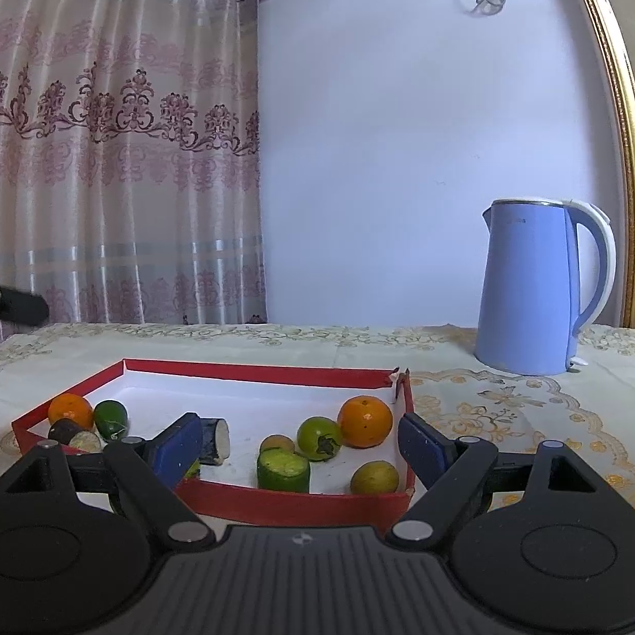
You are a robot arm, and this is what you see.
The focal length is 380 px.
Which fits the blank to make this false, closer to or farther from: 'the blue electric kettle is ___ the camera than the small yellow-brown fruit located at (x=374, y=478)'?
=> closer to
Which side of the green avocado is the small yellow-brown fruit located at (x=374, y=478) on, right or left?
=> right
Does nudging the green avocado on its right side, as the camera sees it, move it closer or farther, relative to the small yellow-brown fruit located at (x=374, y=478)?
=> farther
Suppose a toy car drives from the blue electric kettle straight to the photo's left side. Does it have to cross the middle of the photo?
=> yes
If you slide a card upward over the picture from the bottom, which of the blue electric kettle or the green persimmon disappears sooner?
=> the green persimmon
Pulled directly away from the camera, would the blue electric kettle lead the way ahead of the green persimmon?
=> yes
